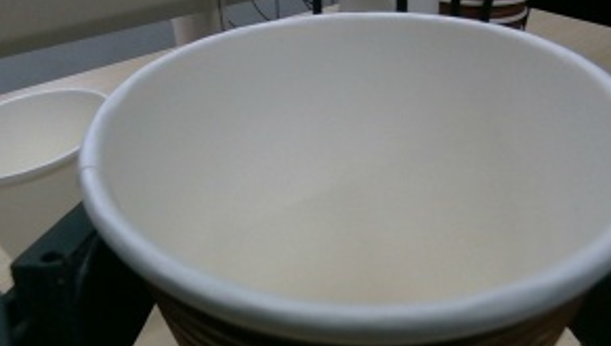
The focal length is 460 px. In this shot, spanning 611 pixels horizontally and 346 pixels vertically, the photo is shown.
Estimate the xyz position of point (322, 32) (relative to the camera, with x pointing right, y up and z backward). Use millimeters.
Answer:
(4, 35, -113)

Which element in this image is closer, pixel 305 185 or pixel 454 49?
pixel 454 49

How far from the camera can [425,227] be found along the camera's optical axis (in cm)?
11.8

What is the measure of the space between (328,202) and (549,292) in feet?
0.272

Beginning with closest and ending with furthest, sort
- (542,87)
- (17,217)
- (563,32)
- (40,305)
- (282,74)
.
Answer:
(40,305)
(542,87)
(282,74)
(17,217)
(563,32)

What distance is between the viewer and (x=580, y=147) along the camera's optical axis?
0.259ft

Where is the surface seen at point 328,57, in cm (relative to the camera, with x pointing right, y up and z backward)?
(0.6, 2.9, -11.5)

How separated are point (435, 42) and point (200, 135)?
0.191ft

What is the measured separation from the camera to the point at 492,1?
306 mm

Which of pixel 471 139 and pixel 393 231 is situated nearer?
pixel 471 139

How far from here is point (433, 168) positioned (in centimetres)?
11.4

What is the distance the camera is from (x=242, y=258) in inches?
4.46

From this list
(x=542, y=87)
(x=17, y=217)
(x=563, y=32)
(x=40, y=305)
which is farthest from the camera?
(x=563, y=32)

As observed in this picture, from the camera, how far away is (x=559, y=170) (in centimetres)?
8.3

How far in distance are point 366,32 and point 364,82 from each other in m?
0.013

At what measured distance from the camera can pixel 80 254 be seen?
0.227 feet

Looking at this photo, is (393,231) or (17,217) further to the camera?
(17,217)

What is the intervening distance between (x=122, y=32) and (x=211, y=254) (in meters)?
2.059

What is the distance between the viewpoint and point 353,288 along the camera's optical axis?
0.423 ft

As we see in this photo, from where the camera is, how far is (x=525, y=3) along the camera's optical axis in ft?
1.068

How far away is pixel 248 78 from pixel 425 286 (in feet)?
0.225

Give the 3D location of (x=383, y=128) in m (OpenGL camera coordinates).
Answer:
(0.021, 0.012, -0.120)

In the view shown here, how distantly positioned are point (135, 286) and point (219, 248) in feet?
0.080
